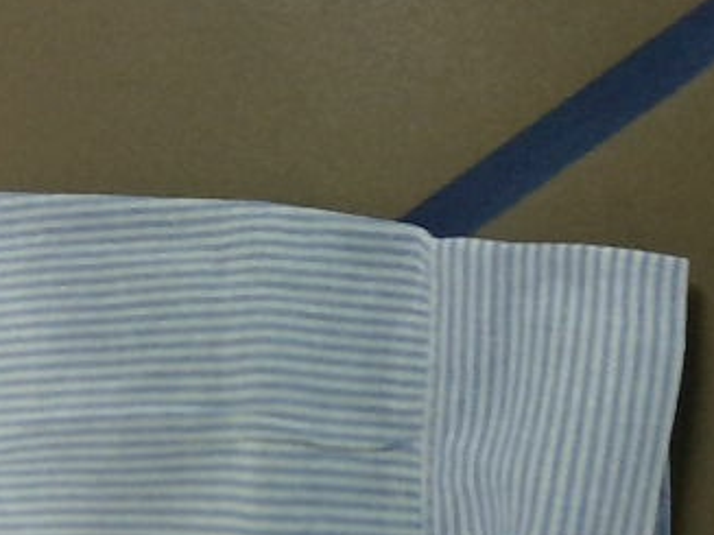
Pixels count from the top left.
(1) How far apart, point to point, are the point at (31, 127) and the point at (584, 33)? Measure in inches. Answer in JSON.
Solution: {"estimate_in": 4.3}
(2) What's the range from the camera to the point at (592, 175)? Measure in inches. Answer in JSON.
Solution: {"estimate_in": 6.7}
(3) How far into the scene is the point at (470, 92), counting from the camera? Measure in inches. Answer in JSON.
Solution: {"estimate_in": 7.0}
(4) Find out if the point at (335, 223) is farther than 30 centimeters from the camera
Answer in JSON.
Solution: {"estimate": false}
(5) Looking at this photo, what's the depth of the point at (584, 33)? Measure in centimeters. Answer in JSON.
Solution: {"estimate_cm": 17.2}
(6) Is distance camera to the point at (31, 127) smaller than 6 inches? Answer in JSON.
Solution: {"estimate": false}
